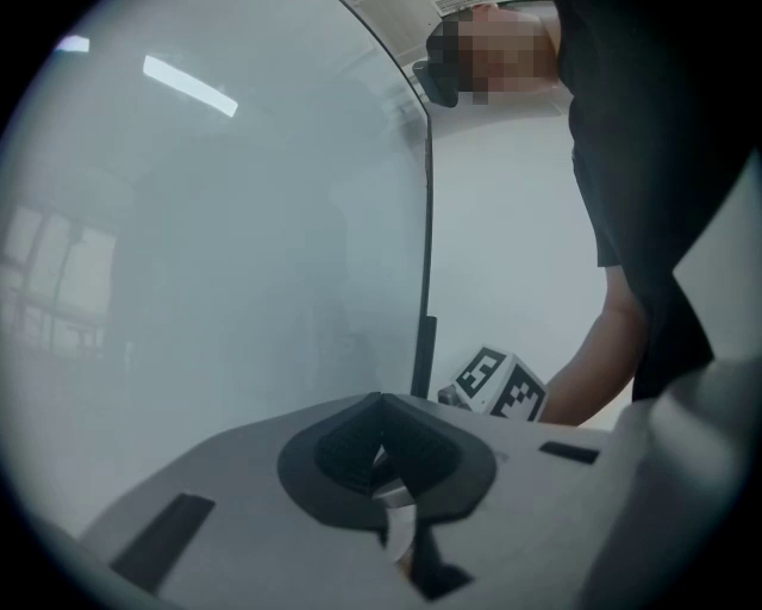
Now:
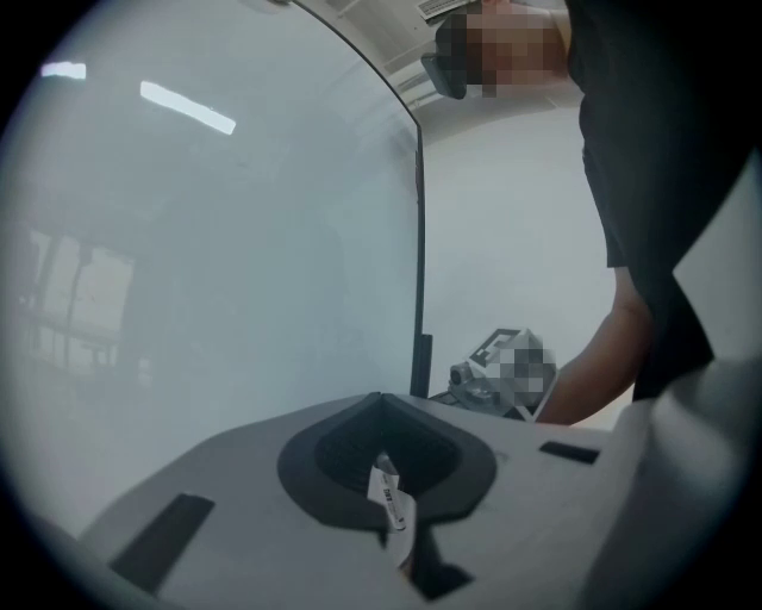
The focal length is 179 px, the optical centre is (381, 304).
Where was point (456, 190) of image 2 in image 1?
[458, 186]
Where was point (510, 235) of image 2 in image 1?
[508, 234]
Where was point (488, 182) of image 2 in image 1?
[490, 181]
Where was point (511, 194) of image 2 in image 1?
[512, 195]
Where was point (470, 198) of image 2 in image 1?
[471, 195]
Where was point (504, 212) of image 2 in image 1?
[503, 211]
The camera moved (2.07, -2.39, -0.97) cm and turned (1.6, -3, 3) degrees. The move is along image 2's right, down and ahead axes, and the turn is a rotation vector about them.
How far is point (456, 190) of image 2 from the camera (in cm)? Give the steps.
Match in image 1: (458, 186)
Lens distortion: too large to triangulate
Estimated depth ≈ 93.0 cm
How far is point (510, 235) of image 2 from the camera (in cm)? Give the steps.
Match in image 1: (508, 234)
Lens distortion: too large to triangulate
Estimated depth ≈ 72.1 cm
